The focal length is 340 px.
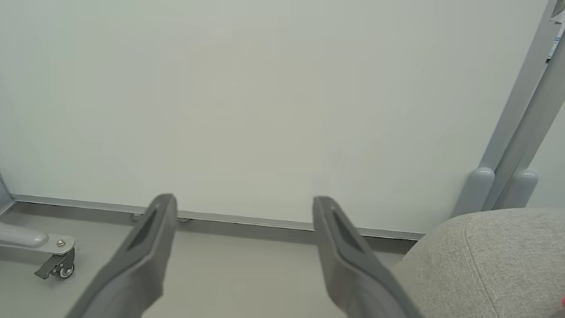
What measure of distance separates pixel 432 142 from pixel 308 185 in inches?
8.35

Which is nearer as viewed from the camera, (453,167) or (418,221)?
(453,167)

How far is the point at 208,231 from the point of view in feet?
2.49

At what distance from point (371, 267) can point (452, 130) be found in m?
0.56

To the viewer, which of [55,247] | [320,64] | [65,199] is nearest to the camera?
[320,64]

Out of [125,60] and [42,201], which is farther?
[42,201]

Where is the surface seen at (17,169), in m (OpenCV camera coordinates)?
(-0.567, 0.021, 0.658)

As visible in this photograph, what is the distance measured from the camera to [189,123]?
0.59 meters

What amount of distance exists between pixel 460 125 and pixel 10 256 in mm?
893

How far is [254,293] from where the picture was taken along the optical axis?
628 mm

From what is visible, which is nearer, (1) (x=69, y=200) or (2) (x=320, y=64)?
(2) (x=320, y=64)

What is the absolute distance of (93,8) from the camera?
19.29 inches

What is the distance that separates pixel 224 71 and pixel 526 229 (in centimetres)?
42.1

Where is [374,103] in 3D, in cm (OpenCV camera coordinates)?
(13.9, -8.5, 55.9)

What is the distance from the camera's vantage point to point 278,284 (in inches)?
25.60

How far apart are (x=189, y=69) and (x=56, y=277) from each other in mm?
490

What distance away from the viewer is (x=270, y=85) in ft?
1.80

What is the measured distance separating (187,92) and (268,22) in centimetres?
17.1

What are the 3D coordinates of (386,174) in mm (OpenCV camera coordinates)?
(178, 28, 626)

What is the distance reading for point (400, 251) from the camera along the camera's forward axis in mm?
745

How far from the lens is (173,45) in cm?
51.8

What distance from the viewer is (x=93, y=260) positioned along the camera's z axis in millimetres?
659

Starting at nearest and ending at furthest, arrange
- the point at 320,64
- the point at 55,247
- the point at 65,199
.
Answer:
the point at 320,64 < the point at 55,247 < the point at 65,199
